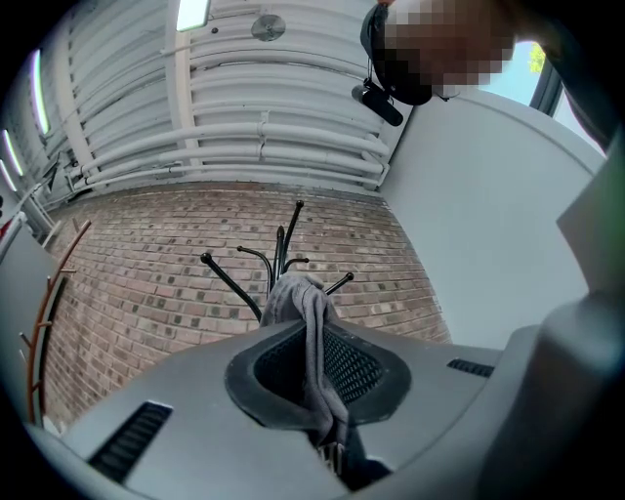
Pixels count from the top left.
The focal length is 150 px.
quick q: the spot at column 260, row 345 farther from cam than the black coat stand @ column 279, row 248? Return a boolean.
False

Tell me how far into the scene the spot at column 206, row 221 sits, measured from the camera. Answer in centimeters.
79.9

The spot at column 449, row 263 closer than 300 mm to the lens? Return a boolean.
False

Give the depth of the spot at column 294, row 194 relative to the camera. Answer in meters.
1.121

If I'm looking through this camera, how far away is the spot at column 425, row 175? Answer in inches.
35.2

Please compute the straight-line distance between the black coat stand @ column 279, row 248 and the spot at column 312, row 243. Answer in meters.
0.421

